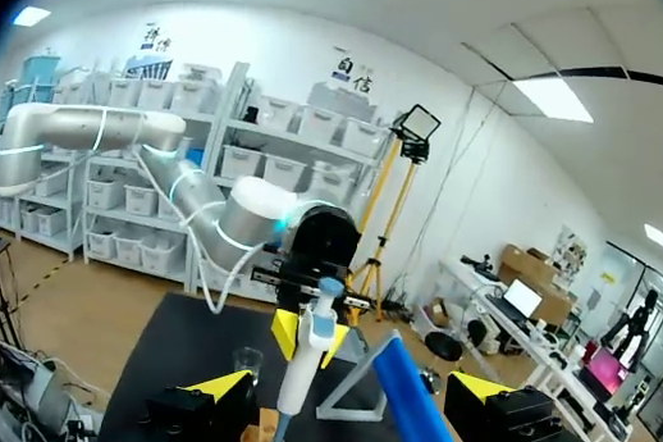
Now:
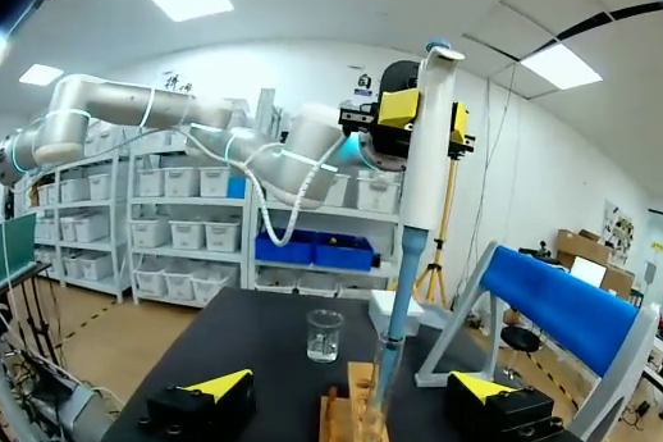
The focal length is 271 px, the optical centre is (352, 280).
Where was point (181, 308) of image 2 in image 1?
[127, 271]
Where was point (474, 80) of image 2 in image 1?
[459, 85]
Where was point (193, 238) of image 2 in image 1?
[146, 205]
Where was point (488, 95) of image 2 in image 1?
[469, 103]
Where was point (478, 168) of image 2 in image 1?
[438, 173]
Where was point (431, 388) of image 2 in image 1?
[329, 421]
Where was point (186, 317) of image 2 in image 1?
[132, 282]
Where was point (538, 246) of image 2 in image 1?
[481, 258]
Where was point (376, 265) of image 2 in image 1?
hidden
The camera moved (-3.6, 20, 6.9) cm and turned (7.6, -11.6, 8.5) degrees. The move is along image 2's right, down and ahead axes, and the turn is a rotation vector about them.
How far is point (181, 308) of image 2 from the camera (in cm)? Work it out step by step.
In image 1: (127, 271)
Lens distortion: too large to triangulate
Estimated depth ~ 203.3 cm
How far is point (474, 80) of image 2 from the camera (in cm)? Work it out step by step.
In image 1: (459, 85)
Lens distortion: too large to triangulate
Estimated depth ~ 201.7 cm
